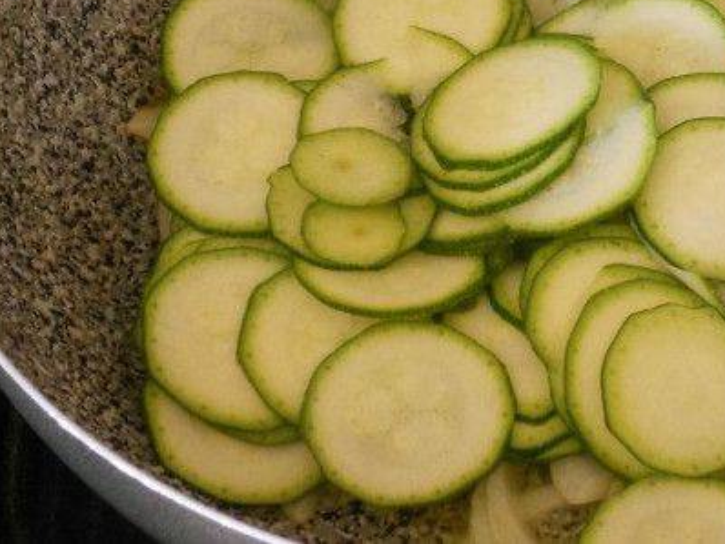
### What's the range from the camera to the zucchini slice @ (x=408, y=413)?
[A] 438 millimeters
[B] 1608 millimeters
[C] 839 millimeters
A

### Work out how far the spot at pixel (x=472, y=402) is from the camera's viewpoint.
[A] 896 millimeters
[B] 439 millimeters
B

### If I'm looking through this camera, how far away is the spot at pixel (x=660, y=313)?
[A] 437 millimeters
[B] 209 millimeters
A

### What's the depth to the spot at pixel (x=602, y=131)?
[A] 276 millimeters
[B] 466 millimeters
B

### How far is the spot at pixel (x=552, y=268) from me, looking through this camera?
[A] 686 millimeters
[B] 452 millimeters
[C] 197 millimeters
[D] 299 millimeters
B

